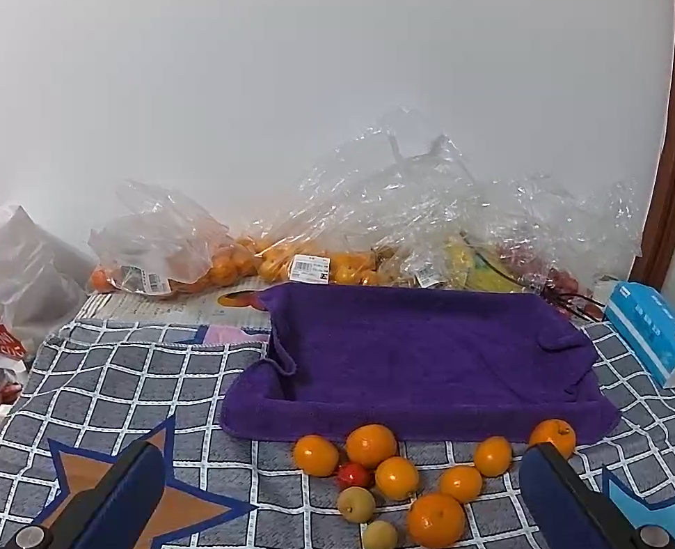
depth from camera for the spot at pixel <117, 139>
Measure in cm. 57
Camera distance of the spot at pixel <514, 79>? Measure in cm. 56
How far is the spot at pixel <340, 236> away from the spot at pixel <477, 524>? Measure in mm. 408
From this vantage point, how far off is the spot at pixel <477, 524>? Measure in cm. 27
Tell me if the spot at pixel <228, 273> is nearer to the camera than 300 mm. No.
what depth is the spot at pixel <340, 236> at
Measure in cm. 59
